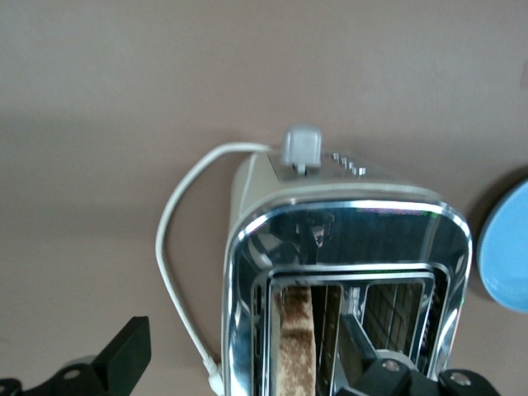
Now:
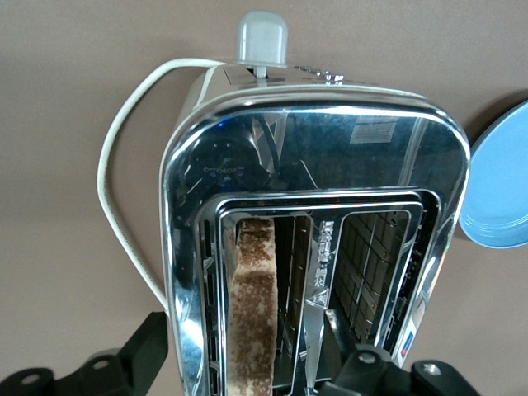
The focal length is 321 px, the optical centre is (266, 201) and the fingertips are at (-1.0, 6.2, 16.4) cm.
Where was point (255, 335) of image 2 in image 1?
[299, 381]
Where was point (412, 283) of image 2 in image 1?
[431, 343]
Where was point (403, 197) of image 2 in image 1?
[416, 270]
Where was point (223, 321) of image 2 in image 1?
[267, 370]
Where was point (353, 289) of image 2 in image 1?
[380, 347]
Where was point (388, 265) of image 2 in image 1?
[409, 325]
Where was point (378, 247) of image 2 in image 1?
[400, 309]
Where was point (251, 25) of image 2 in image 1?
[294, 135]
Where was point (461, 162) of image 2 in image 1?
[462, 243]
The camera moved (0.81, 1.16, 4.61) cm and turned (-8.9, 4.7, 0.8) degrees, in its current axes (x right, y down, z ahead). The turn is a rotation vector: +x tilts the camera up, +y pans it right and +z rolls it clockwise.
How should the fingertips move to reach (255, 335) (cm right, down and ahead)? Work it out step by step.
Match in image 1: (299, 381)
Lens distortion: small
Without the rotation = (299, 381) rotated by (8.9, -4.7, -0.8) degrees = (273, 319)
Disparity in x = 273 - 255 = 18 px
Pixels from centre = 273 - 266 = 7 px
Depth = (focal length × move right - pixels from centre × move ahead) / disparity = (321 × 0.81 - 7 × 4.61) / 18 = (260.01 - 32.27) / 18 = 227.74 / 18 = 12.7 cm
Right of the camera = (x - centre x) × depth / focal length = (255 - 266) × 12.7 / 321 = -0.4 cm
Down from the camera = (y - centre y) × depth / focal length = (335 - 201) × 12.7 / 321 = 5.3 cm
Offset = (right, down, depth) - fingertips = (-0.4, 5.3, 12.7) - (-1.0, 6.2, 16.4) = (0.6, -0.9, -3.7) cm
Is that point where the fingertips would close? maybe
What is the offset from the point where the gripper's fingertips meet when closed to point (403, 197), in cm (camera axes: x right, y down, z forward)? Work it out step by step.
Match in image 1: (416, 270)
Lens distortion: small, but there's too little parallax to triangulate reliably
Depth by eye ≈ 15.2 cm
Right of the camera = (x - centre x) × depth / focal length = (403 - 266) × 15.2 / 321 = 6.5 cm
Down from the camera = (y - centre y) × depth / focal length = (197 - 201) × 15.2 / 321 = -0.2 cm
Offset = (right, down, depth) - fingertips = (6.5, -0.2, 15.2) - (-1.0, 6.2, 16.4) = (7.5, -6.4, -1.2) cm
Is that point where the fingertips would close? no
